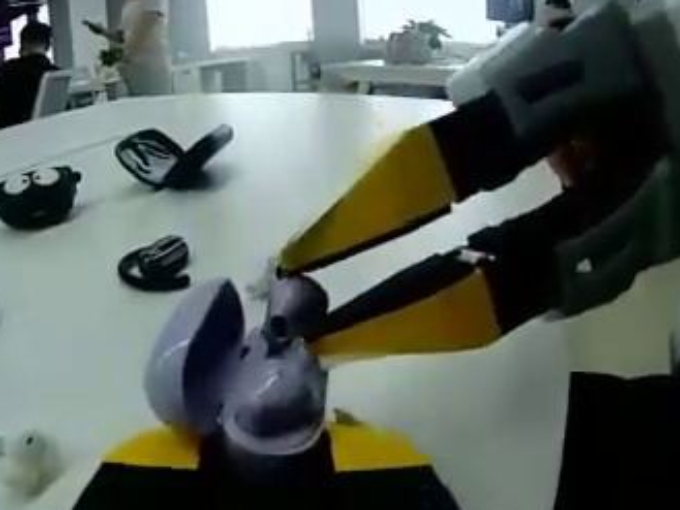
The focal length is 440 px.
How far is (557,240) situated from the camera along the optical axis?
110 mm

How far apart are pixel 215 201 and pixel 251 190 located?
0.032 metres

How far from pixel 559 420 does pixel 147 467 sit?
4.95 inches

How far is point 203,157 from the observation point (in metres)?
0.342

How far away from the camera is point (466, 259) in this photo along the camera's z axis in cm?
11.3

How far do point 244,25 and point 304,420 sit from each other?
5.625 metres

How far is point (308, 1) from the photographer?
14.378 ft

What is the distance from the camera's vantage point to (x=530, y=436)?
124 millimetres

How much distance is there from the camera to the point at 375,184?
9.9 cm

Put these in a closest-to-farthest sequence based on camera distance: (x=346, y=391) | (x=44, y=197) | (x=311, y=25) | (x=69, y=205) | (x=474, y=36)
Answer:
1. (x=346, y=391)
2. (x=44, y=197)
3. (x=69, y=205)
4. (x=474, y=36)
5. (x=311, y=25)

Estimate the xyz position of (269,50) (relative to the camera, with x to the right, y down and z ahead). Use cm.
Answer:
(-73.8, -230.0, 448.8)

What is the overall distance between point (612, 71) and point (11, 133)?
101.7 centimetres

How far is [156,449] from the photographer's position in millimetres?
83

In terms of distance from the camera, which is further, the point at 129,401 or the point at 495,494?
the point at 129,401

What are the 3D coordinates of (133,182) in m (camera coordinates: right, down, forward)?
(-0.185, -0.064, 0.358)

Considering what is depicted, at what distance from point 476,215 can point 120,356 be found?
0.230m

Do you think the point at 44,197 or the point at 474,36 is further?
the point at 474,36

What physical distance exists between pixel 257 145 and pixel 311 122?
0.140 m

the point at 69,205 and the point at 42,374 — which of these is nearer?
the point at 42,374

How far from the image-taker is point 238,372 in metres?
0.097

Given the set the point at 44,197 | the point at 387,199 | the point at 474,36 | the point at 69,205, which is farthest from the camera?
the point at 474,36

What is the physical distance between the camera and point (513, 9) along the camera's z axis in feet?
11.510

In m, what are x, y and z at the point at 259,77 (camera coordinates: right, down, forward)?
(-0.856, -1.968, 4.495)
